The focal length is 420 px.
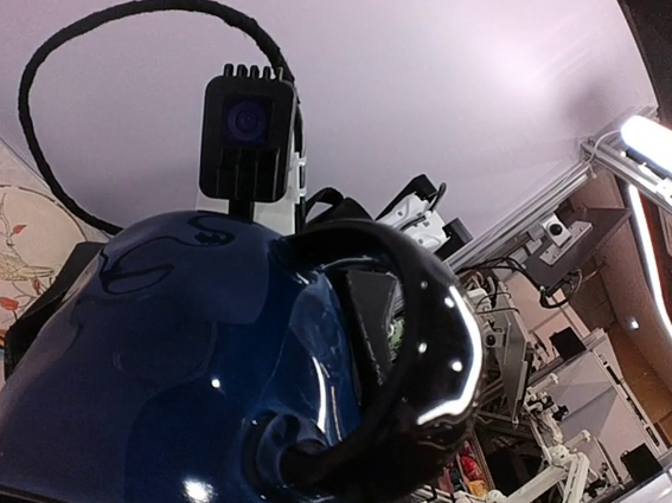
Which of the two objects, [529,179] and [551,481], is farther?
[551,481]

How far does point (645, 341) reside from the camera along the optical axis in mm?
4124

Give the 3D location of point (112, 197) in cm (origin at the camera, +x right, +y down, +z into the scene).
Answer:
(-38.5, -9.3, 64.7)

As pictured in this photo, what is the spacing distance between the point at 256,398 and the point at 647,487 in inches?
141.49

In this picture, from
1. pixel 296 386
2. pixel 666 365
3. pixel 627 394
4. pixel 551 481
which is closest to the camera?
pixel 296 386

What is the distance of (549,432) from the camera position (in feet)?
9.561

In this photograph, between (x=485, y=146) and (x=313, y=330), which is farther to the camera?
(x=485, y=146)

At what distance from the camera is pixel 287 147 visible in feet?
0.524

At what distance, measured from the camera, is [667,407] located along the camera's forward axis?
3.811 m

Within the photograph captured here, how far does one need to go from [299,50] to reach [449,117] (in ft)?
0.854

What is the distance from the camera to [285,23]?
1.766 feet

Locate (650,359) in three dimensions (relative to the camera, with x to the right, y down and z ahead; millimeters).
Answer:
(3965, 1367, 4137)

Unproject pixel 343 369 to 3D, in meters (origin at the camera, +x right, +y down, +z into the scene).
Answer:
(0.001, 0.025, 0.088)

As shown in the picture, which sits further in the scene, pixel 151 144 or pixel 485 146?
pixel 485 146

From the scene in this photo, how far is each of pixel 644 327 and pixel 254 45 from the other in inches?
211.91

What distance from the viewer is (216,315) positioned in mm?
74

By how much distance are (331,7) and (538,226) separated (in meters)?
0.551

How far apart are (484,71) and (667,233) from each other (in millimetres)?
3974

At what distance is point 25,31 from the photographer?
0.476 m

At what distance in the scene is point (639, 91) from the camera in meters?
0.625

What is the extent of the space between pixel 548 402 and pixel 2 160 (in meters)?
3.804

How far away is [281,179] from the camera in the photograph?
16.3 cm

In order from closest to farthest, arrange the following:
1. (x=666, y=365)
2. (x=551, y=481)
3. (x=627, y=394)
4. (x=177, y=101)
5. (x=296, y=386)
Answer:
(x=296, y=386) → (x=177, y=101) → (x=551, y=481) → (x=627, y=394) → (x=666, y=365)
